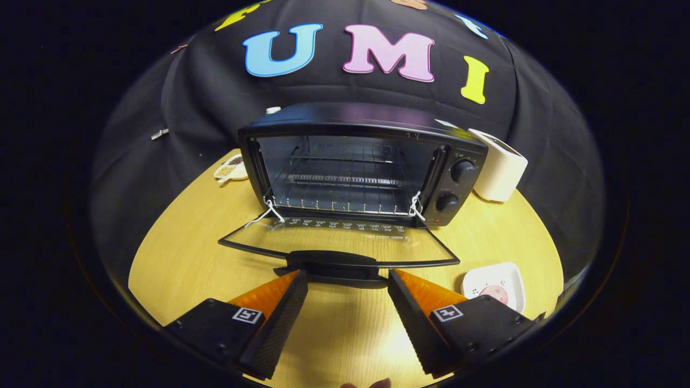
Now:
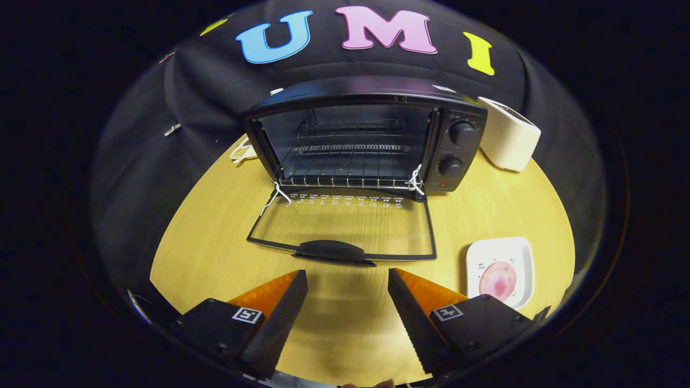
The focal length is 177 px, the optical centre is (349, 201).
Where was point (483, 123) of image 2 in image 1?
[483, 160]
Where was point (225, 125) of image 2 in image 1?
[212, 138]
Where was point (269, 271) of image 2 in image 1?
hidden
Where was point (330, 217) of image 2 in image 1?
[323, 250]
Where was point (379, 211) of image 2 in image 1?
[374, 240]
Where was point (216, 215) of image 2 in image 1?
[196, 237]
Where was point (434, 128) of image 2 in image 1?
[438, 166]
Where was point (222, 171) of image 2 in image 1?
[205, 189]
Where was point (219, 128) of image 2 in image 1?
[205, 141]
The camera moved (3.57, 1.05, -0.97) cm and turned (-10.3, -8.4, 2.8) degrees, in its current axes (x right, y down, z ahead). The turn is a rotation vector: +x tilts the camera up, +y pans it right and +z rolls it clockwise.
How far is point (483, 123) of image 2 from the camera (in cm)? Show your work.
Same point in image 1: (483, 160)
Lens distortion: too large to triangulate
Depth ≈ 15.8 cm
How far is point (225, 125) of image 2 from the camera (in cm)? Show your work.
Same point in image 1: (212, 138)
Lens distortion: too large to triangulate
Depth ≈ 56.2 cm
